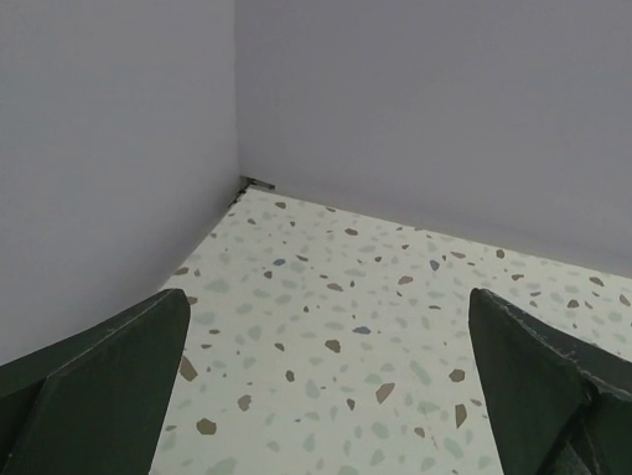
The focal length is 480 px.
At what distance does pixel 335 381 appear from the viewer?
1.564 feet

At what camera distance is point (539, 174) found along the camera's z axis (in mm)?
613

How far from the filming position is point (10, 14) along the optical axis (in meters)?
0.345

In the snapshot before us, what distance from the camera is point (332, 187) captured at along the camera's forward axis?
735mm

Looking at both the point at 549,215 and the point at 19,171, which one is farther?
the point at 549,215

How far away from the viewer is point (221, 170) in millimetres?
712

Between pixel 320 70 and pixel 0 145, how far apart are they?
1.277ft

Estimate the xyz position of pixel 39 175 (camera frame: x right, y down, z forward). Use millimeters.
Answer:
(-224, -51, 405)

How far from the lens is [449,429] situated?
438 mm

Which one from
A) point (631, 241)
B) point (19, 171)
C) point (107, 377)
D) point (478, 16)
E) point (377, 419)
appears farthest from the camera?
point (631, 241)

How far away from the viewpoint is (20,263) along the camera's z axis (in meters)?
0.412

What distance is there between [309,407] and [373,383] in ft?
0.223

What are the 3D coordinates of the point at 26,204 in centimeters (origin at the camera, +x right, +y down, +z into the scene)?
(-23.0, -2.7, 40.1)

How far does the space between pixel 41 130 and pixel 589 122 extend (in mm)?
574

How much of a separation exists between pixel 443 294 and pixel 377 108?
25.9 centimetres

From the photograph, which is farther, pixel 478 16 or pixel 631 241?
pixel 631 241

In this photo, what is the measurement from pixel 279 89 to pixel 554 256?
1.498 ft

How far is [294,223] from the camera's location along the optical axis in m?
0.682

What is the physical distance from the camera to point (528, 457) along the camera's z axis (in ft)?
0.326

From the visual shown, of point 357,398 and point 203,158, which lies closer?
point 357,398

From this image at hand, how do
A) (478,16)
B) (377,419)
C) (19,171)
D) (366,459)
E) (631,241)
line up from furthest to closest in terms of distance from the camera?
1. (631,241)
2. (478,16)
3. (377,419)
4. (366,459)
5. (19,171)

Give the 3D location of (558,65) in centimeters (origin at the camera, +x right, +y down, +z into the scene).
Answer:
(28.1, -20.0, 53.2)

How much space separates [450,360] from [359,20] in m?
0.412
